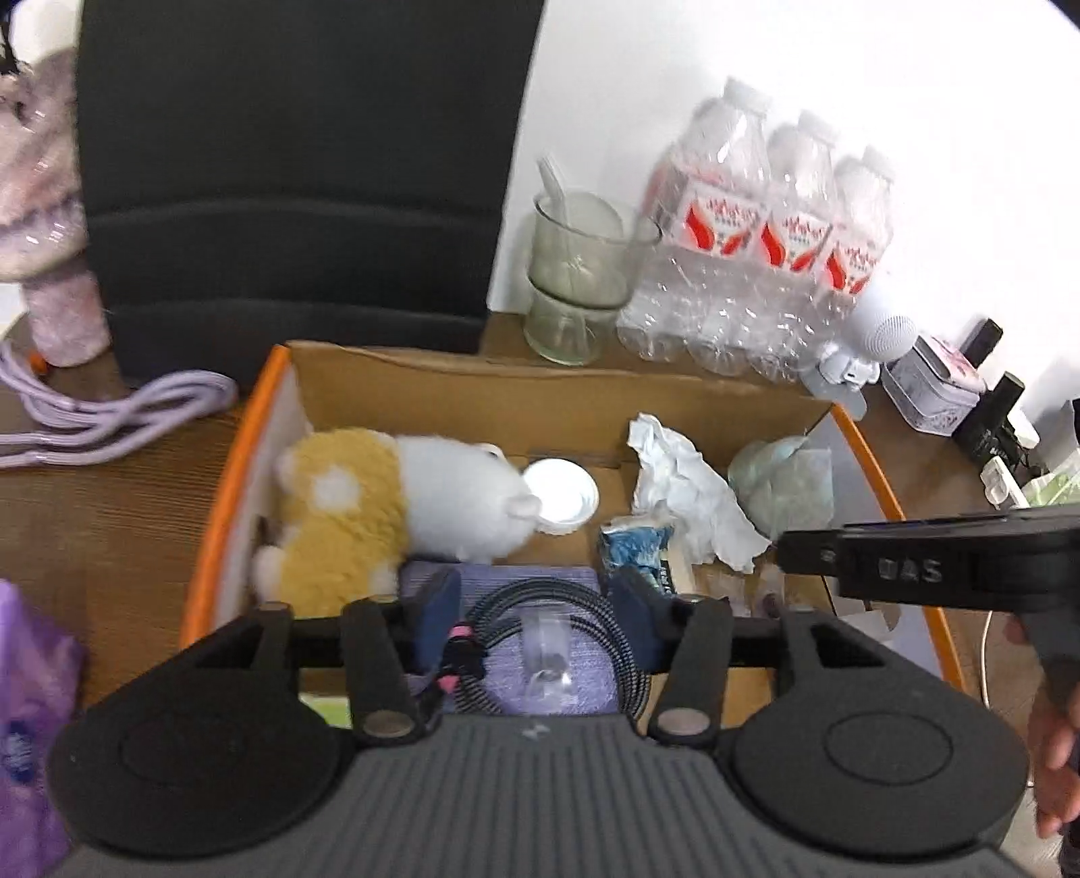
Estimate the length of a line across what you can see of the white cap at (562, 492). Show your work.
Physical size ≈ 4.2 cm
Endpoints: (553, 458), (574, 531)
Apparent size = sqrt((574 - 553)^2 + (531 - 458)^2) = 76 px
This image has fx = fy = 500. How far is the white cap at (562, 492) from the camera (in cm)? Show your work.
Depth = focal length * physical size / apparent size = 500 * 4.2 / 76 = 27.6 cm
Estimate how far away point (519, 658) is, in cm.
21.2
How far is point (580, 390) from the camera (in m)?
0.259
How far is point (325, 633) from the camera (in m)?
0.087
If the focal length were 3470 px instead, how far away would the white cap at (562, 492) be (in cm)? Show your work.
Depth = focal length * physical size / apparent size = 3470 * 4.2 / 76 = 191.8 cm
